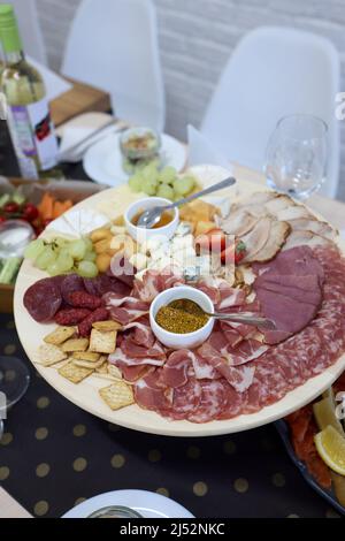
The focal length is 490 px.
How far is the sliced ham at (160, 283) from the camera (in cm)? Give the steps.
Opposite edges: (134, 294), (173, 272)
True size across the line of sight ≈ 8.9 cm
Apparent size = √((173 - 134)² + (294 - 272)²) = 45 px
Distance from the camera = focal length × true size / apparent size = 490 × 8.9 / 45 = 96.9 cm
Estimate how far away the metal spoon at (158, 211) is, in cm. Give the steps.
Opposite edges: (137, 225), (230, 176)
True size across the line of sight ≈ 25.0 cm
Apparent size = √((230 - 137)² + (225 - 176)²) = 105 px
Distance from the camera = focal length × true size / apparent size = 490 × 25.0 / 105 = 116.7 cm
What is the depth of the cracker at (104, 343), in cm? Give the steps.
Opposite edges: (89, 341), (116, 341)
True size across the line of sight ≈ 4.9 cm
Apparent size = 116 - 89 = 27 px
Distance from the camera = focal length × true size / apparent size = 490 × 4.9 / 27 = 88.9 cm
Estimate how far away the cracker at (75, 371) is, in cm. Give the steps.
Opposite edges: (59, 367), (87, 377)
True size across the line of sight ≈ 5.3 cm
Apparent size = √((87 - 59)² + (377 - 367)²) = 30 px
Distance from the camera = focal length × true size / apparent size = 490 × 5.3 / 30 = 86.6 cm
